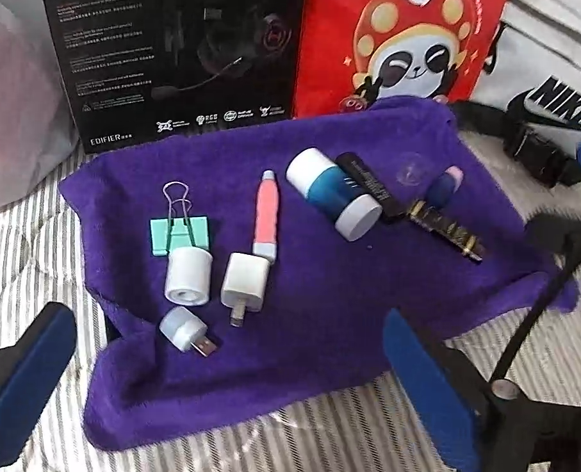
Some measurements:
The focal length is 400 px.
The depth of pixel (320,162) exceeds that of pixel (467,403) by 232 millimeters.
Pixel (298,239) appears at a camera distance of 304 millimeters.
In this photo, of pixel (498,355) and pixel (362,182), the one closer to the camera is pixel (498,355).
